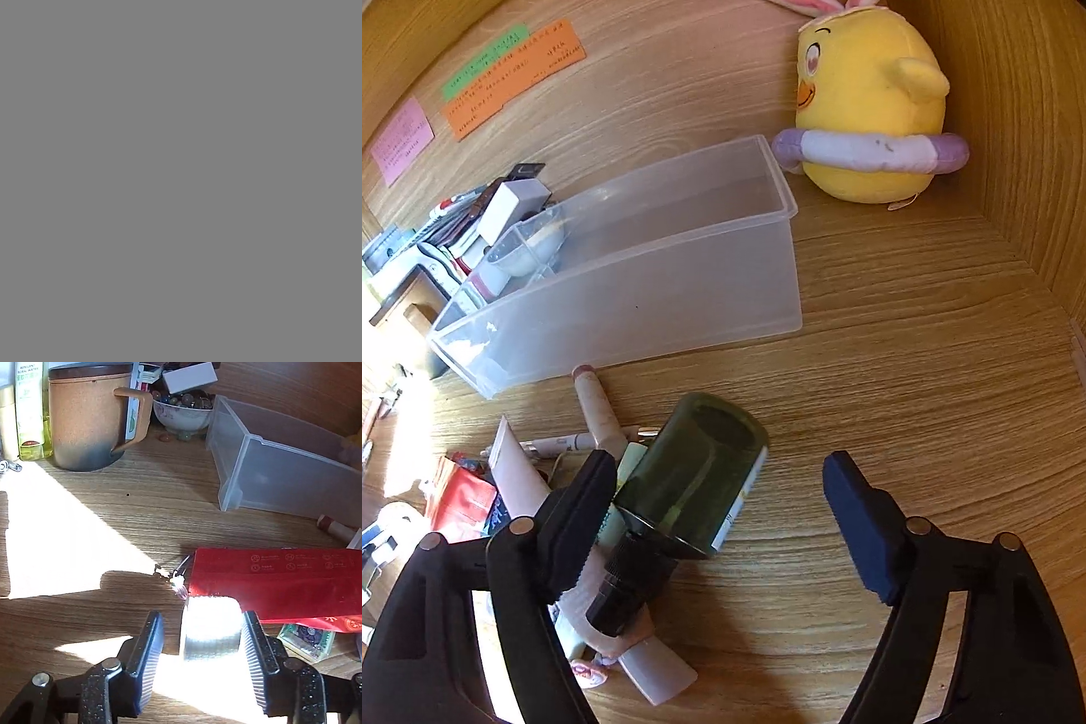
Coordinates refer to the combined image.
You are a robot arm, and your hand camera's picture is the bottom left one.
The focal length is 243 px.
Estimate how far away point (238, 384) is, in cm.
34.0
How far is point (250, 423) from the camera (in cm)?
30.2
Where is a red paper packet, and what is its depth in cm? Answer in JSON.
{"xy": [282, 586], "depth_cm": 14.4}
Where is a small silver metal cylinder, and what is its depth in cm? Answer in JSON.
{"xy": [211, 631], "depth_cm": 10.8}
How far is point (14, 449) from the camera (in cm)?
21.2
